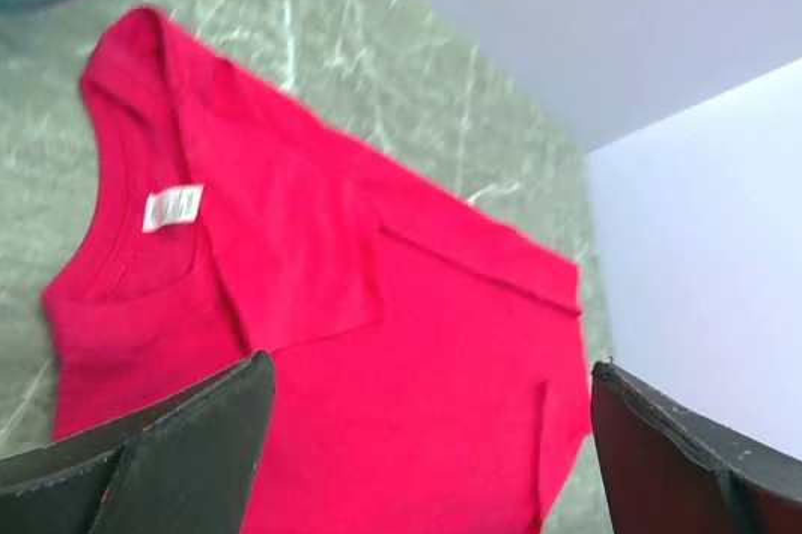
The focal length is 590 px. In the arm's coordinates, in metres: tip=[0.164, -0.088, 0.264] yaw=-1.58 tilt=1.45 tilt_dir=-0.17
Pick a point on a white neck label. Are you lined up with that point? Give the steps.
White neck label: at (172, 208)
Going straight down, the gripper lands at: (31, 479)
Gap right in the picture ≈ 0.017 m
Gap up in the picture ≈ 0.161 m
Picture right, in the arm's axes = (cos(yaw), sin(yaw)) = (cos(-1.58), sin(-1.58)) = (-0.009, -1.000)
Picture up, in the arm's axes = (-sin(yaw), cos(yaw)) = (1.000, -0.009)
Move = gap right × picture right + gap up × picture up = 0.017 × (-0.009, -1.000) + 0.161 × (1.000, -0.009) = (0.161, -0.018) m
Goal = tip + move = (0.164, -0.088) + (0.161, -0.018) = (0.325, -0.106) m
Length of the move = √(0.161² + (-0.018)²) = 0.162 m
Lined up (within 0.02 m)? 0.162 ≥ 0.02, so no
